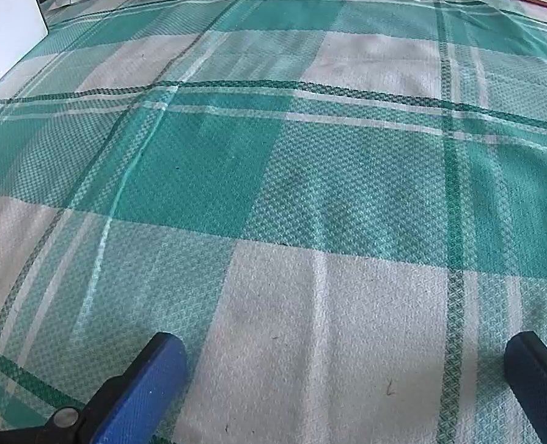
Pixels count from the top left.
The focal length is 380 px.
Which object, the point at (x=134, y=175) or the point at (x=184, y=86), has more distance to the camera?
the point at (x=184, y=86)

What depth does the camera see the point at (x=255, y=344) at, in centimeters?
11.3 cm

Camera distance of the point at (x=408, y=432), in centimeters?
8.9 cm

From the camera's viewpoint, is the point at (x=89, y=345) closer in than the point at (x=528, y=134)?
yes

